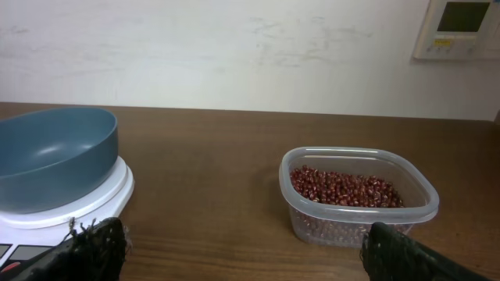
1. Which vertical edge of the picture, right or left, is furthest from the bowl at 59,140?
Right
2. Moving sideways at a steady speed, the bowl at 59,140 would exit the picture quickest by heading which way, left or right?
Left
